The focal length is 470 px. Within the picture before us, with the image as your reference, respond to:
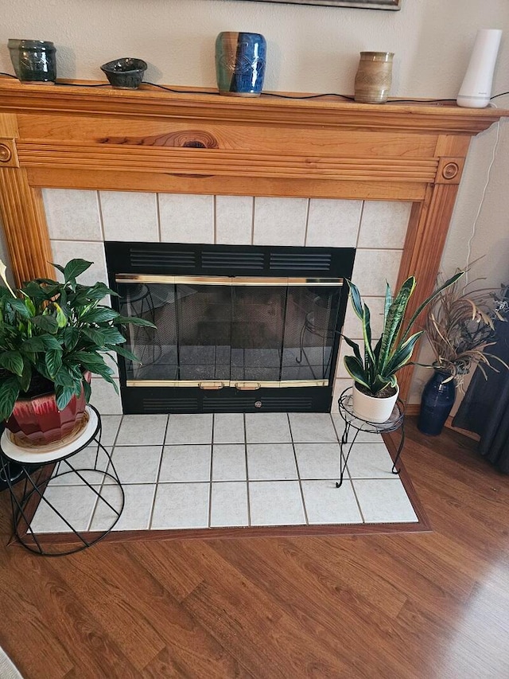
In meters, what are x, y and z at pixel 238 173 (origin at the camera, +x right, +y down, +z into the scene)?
(-0.06, -0.60, 1.71)

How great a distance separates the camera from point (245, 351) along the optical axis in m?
2.17

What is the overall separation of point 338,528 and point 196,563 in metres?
0.52

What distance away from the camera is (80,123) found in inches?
62.9

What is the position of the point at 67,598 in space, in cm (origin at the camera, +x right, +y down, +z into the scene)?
(-58, 81, 148)

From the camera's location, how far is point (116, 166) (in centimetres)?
167

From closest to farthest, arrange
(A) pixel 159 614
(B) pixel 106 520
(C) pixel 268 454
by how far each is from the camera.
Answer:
(A) pixel 159 614 → (B) pixel 106 520 → (C) pixel 268 454

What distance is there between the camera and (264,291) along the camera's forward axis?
2025mm

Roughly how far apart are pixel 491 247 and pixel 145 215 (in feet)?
4.50

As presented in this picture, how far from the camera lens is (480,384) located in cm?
205

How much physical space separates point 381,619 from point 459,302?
3.87ft

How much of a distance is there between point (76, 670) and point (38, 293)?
1.08 meters

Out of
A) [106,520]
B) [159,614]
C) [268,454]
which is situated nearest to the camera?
[159,614]

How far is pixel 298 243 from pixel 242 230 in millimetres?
229

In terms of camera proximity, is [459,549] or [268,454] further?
[268,454]

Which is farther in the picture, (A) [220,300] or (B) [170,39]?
(A) [220,300]

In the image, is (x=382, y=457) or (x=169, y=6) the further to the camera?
(x=382, y=457)

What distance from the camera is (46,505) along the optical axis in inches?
69.6

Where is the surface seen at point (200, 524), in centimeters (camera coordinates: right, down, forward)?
(-19, 67, 172)

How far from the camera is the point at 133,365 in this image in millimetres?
2145

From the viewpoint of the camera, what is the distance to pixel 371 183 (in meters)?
1.77

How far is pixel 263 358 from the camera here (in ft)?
7.18

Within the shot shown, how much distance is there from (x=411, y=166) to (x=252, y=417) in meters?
1.26
